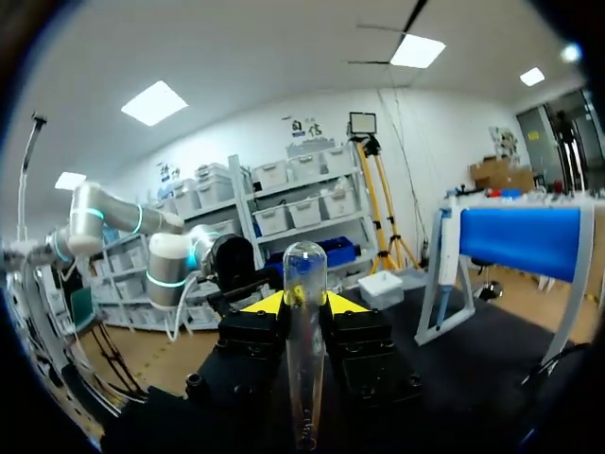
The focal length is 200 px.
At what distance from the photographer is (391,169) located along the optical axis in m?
2.344

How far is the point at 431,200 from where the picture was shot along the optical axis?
2.381m

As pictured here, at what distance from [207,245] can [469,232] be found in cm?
47.6

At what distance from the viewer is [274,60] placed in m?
1.513

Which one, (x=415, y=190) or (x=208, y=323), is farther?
(x=415, y=190)

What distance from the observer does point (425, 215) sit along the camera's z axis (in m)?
2.383

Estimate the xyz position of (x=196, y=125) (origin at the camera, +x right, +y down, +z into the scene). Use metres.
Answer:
(-1.542, -1.332, 2.250)

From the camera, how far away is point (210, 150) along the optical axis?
2.334m

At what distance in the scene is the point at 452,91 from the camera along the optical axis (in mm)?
2317

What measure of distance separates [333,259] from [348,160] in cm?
93.9

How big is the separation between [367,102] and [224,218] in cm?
244.5

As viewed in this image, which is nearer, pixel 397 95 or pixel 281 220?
pixel 281 220

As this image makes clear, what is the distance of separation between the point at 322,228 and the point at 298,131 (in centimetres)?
124.1

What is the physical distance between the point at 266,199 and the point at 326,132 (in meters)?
1.120

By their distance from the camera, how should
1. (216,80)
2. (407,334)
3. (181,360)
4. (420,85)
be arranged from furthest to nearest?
(420,85)
(216,80)
(181,360)
(407,334)

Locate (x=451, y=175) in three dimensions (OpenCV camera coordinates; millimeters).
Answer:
(2183, -681, 2372)

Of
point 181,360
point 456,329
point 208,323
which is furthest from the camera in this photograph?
point 208,323

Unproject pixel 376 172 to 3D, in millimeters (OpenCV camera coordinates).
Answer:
(864, -591, 2304)

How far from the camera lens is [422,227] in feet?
7.746

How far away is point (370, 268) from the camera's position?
221.7 centimetres

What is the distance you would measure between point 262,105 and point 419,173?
91.51 inches

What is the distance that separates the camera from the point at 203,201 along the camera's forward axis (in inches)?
72.62
